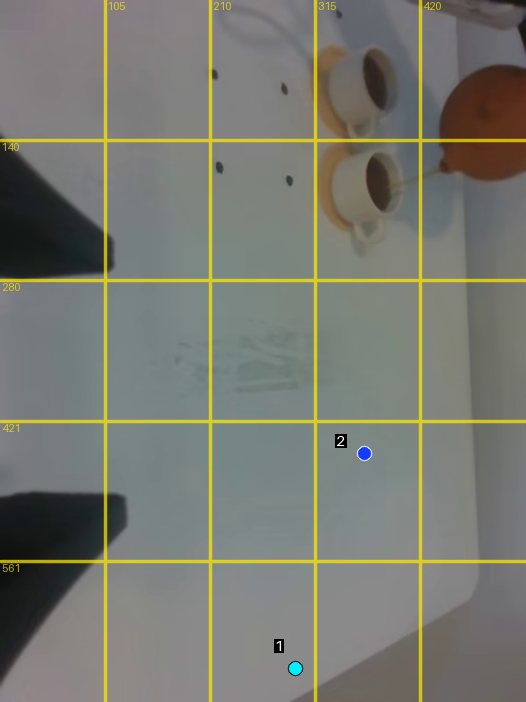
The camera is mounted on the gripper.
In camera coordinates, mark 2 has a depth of 49 centimeters.
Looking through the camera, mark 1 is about 43 centimeters away.
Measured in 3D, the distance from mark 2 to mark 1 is 15 centimeters.
